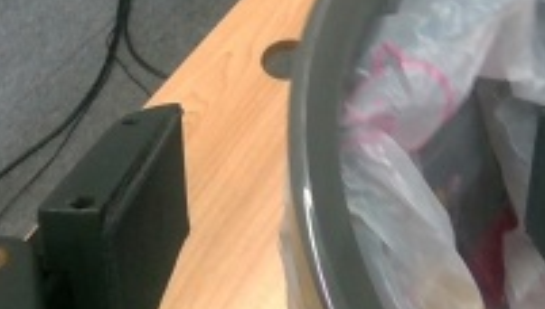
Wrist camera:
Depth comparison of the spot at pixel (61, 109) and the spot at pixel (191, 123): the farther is the spot at pixel (61, 109).
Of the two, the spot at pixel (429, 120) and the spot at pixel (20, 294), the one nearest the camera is the spot at pixel (20, 294).
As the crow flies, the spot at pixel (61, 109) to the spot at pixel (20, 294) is 1338 mm.
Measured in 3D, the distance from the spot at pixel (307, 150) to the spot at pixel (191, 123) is 382 mm.
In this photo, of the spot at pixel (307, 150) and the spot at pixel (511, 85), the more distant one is the spot at pixel (511, 85).
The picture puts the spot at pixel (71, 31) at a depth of 1454 mm.
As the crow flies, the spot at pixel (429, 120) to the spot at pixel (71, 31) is 1425 mm.
